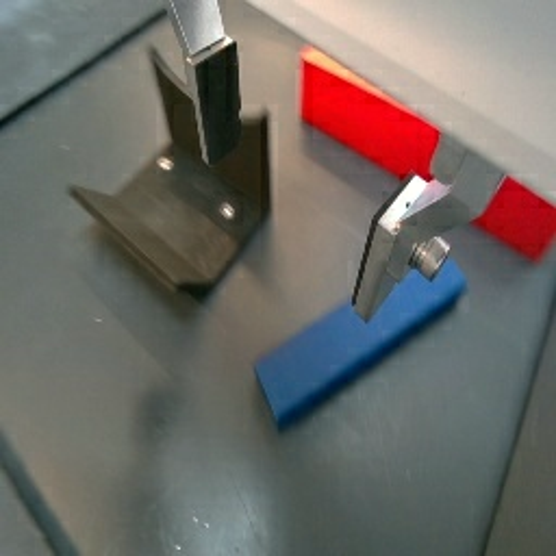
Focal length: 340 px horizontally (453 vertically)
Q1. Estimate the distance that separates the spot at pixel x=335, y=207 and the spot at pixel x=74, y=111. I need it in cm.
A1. 29.3 cm

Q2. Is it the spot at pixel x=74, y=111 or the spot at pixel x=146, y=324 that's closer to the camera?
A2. the spot at pixel x=146, y=324

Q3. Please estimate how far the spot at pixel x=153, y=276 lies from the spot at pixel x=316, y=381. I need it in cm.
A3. 14.3 cm

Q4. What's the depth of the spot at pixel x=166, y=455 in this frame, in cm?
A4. 20.8 cm

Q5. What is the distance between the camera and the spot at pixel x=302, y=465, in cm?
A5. 20.3 cm

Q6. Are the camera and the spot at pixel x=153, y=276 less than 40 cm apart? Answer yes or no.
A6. yes

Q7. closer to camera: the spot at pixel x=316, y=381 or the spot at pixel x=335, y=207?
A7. the spot at pixel x=316, y=381

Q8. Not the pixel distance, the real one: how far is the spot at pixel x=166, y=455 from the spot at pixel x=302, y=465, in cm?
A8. 8.4 cm

